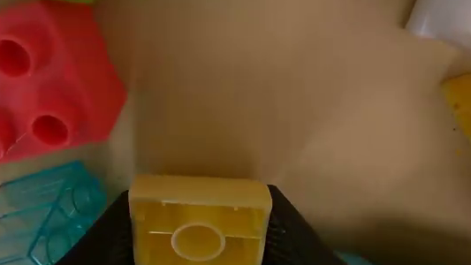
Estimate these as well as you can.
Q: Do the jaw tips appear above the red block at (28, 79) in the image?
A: no
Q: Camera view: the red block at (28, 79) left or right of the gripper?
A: left
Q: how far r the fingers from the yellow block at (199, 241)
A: 1.1 centimetres
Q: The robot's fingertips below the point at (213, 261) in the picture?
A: no
